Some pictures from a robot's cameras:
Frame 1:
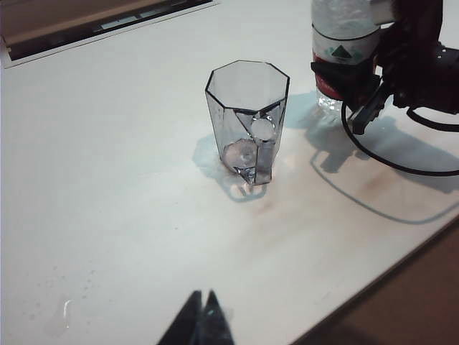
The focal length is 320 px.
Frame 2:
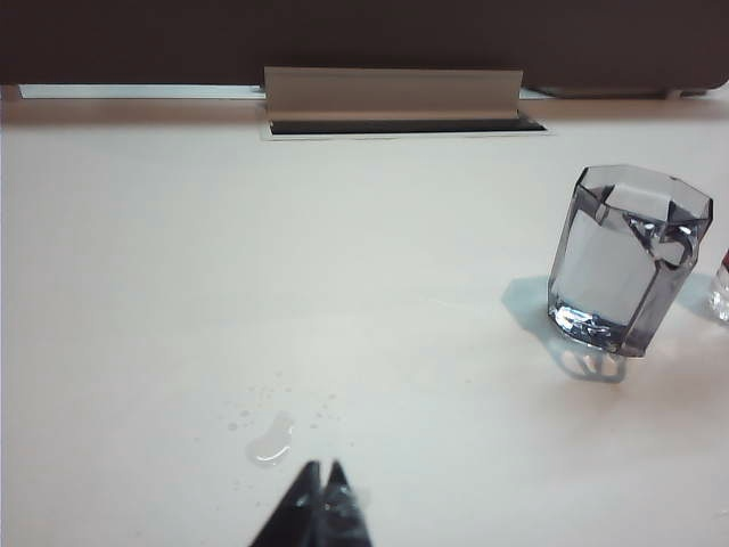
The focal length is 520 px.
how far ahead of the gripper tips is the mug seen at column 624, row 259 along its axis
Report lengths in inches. 7.9 inches
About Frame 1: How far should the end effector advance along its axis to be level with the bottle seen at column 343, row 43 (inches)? 10.9 inches
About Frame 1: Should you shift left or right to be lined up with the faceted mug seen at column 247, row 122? Right
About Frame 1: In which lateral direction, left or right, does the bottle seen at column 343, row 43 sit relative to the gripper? Right
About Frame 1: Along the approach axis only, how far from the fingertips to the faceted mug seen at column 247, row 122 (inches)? 8.1 inches
